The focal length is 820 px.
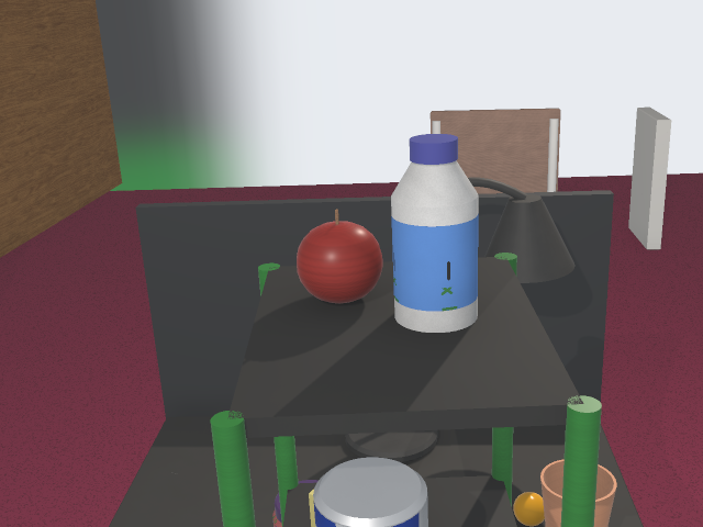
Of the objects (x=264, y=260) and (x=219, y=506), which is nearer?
(x=219, y=506)

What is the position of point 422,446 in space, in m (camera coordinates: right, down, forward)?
(0.098, 0.253, 1.131)

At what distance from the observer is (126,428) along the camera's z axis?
8.322ft

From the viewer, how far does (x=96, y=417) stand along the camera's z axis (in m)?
2.609

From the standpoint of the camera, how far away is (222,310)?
1.231 m

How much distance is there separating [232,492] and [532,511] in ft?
2.037

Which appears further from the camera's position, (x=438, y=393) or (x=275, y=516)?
(x=275, y=516)

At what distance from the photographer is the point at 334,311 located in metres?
0.561

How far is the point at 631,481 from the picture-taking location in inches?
85.05

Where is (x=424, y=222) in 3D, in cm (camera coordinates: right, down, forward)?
(4.4, -2.5, 49.7)

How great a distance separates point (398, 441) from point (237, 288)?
1.067 feet

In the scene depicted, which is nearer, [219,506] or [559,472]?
[559,472]

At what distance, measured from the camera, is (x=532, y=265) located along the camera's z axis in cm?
99.2

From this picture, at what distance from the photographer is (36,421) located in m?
2.608

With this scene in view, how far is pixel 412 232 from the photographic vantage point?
50.3 centimetres

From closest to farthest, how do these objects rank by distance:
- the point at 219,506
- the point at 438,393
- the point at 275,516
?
the point at 438,393
the point at 275,516
the point at 219,506

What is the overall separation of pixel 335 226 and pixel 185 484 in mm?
667

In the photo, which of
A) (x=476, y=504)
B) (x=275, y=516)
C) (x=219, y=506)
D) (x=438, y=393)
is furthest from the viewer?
(x=219, y=506)

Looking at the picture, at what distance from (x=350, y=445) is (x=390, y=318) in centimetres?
64.2

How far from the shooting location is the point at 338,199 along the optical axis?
117.3 cm

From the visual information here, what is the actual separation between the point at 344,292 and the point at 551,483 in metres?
0.497

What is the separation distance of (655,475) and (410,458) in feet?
4.326

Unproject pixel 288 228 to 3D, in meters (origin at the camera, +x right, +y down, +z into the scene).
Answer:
(-0.091, -0.050, 1.179)
